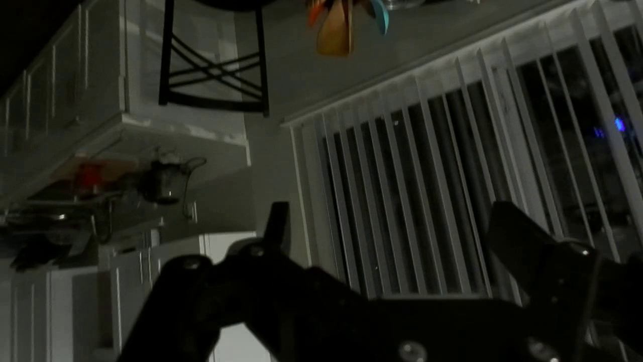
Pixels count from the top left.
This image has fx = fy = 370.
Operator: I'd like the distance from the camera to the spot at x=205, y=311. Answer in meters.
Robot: about 0.101 m
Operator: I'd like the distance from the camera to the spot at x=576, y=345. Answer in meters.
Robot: about 0.071 m
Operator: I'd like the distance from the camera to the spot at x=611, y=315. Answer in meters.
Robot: about 0.116 m
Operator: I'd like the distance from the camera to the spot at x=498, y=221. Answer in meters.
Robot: about 0.153 m
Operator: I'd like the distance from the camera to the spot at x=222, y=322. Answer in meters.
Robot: about 0.116 m
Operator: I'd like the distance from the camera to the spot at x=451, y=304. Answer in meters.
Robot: about 0.095 m
